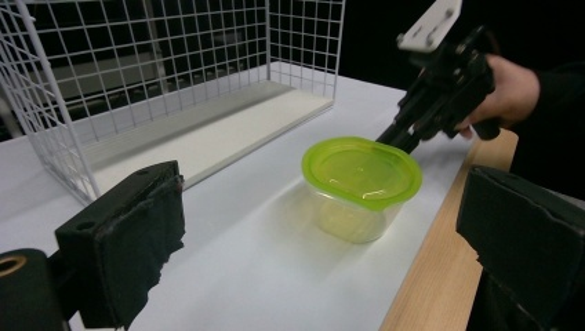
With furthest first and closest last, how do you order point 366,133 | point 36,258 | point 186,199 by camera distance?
point 366,133
point 186,199
point 36,258

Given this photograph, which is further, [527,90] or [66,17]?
[66,17]

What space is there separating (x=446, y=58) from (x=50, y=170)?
17.64 inches

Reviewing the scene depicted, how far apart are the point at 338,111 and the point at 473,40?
26.2cm

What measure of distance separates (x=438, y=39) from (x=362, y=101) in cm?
29.3

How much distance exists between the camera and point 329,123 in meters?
0.483

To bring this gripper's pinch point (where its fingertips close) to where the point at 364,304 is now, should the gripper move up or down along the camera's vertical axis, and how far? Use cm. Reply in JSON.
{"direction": "down", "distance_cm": 9.6}

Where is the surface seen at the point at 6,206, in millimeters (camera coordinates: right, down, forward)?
(-283, 40, 294)

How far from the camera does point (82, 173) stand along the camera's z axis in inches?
12.62

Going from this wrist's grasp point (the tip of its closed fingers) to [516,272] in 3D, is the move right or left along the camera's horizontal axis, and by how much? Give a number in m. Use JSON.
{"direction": "right", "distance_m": 0.045}

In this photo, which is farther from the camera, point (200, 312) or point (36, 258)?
point (200, 312)

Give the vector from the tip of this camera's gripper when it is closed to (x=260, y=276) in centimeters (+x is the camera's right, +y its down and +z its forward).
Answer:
(-3.6, 8.1, 12.6)

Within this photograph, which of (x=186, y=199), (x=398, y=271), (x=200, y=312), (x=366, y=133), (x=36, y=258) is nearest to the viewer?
(x=36, y=258)

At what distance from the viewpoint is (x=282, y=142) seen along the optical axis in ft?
1.386

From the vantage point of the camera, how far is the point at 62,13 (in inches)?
18.00

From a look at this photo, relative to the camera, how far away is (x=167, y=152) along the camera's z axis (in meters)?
0.366

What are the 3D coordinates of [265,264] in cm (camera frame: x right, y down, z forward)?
(-2.3, 8.2, 25.0)

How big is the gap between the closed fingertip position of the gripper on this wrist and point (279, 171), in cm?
25.2

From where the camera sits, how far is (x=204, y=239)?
0.882 ft

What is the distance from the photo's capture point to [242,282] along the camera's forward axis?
0.771 ft

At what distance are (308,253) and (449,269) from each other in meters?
0.134

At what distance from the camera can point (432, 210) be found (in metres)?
0.316

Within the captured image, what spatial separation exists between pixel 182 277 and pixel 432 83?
311 mm

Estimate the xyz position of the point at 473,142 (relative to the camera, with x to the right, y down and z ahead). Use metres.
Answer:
(0.277, -0.035, 0.455)

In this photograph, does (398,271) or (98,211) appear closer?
(98,211)

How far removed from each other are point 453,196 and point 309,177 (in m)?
0.215

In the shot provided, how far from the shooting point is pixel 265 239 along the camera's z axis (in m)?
0.273
